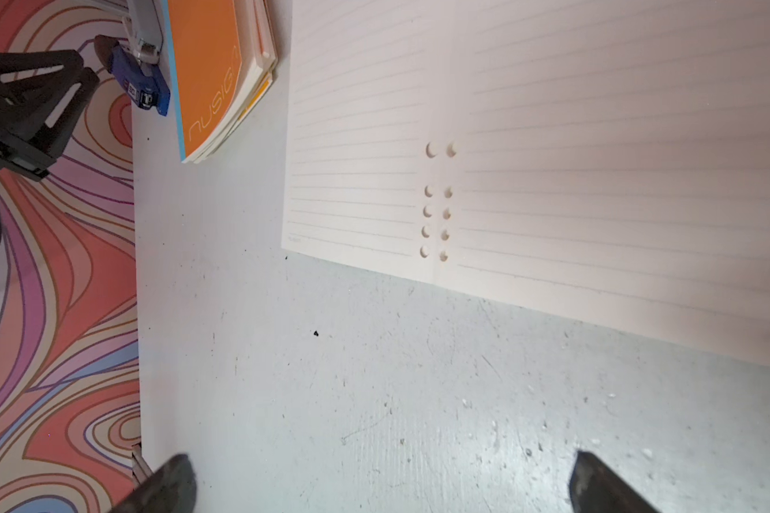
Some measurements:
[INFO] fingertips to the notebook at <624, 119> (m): 0.13
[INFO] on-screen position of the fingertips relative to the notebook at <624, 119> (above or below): below
